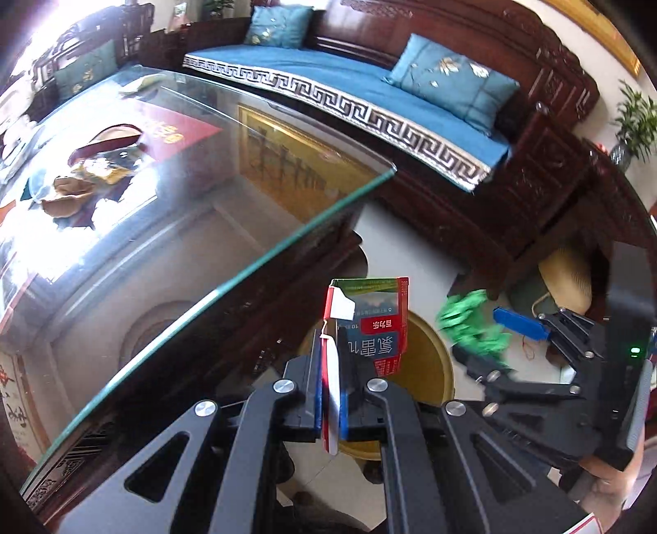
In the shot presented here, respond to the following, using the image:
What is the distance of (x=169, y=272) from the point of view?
15.7 cm

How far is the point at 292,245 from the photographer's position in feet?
0.634

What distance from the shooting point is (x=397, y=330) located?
160 mm

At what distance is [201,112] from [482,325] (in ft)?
1.452

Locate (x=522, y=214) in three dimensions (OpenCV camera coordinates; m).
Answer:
(0.500, -0.156, 0.502)

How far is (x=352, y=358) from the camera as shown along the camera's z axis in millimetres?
94

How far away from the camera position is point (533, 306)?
28.54 inches

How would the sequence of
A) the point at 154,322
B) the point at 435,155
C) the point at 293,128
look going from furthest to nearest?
1. the point at 435,155
2. the point at 293,128
3. the point at 154,322

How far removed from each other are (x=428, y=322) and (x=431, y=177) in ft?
1.473

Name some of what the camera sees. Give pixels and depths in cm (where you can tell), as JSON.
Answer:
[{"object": "glass-topped wooden table", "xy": [287, 197]}, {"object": "round yellow bin", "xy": [426, 370], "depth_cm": 46.0}]

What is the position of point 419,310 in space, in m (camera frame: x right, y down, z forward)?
(0.292, 0.117, 0.780)

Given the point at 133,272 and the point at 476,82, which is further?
the point at 476,82

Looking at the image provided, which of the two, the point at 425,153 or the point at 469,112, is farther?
the point at 469,112

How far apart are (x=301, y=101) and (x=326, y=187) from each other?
0.716m

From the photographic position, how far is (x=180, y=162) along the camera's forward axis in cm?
22.0

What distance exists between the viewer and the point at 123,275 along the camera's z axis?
14.6 centimetres

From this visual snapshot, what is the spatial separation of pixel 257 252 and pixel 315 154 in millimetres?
147

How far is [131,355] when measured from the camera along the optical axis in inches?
4.73
